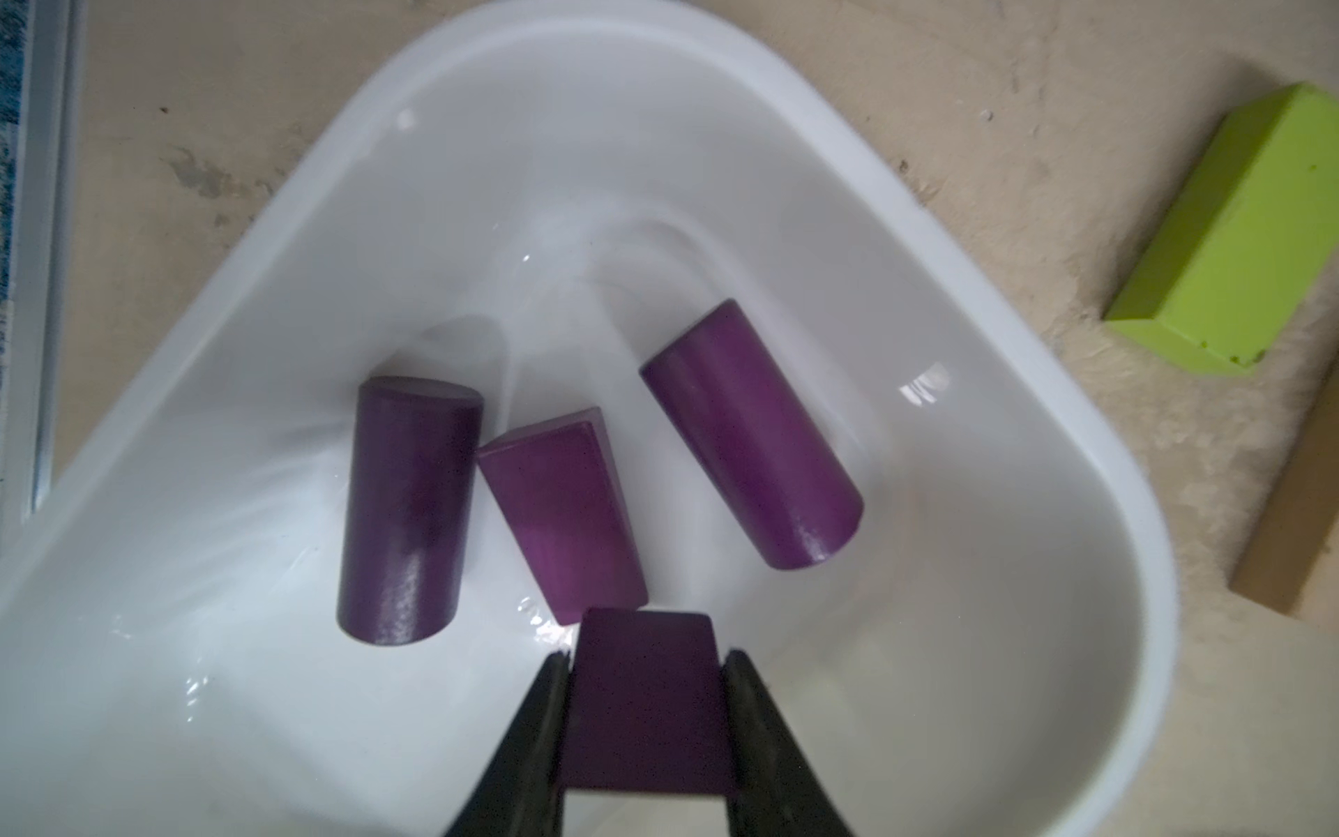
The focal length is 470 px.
The purple cylinder at 718,385 is approximately 2.7 centimeters in width.
The object referred to as the purple cylinder at 718,385 is roughly 6.0 centimeters long.
